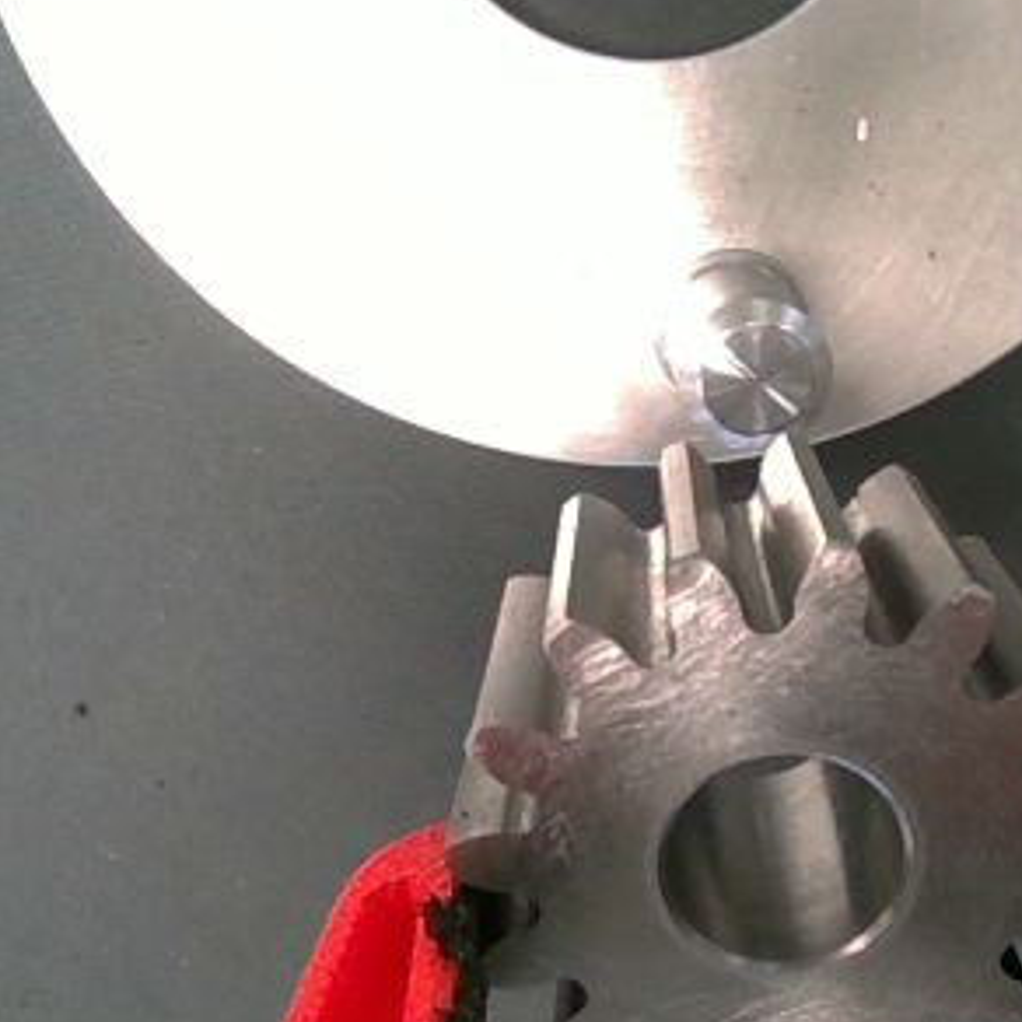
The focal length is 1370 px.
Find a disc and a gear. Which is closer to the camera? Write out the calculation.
Disc: pixel (453, 208), depth ≈ 13.6 cm
Gear: pixel (757, 796), depth ≈ 9.6 cm
Depths: 9.6 < 13.6
Closer to the camera: gear
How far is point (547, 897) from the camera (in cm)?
8.4
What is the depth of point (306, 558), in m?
0.160
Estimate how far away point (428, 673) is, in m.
0.166
